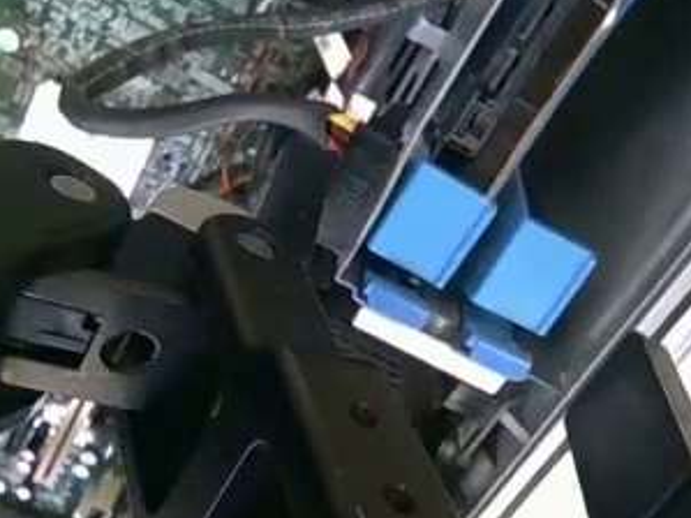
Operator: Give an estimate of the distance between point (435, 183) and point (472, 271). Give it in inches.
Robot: 1.3 in
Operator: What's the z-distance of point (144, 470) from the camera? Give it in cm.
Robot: 10.8 cm
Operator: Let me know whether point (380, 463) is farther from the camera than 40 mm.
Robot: Yes
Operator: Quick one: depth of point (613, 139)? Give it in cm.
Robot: 28.5 cm
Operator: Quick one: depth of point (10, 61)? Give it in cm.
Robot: 34.6 cm
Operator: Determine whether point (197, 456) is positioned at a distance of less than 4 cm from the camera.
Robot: No
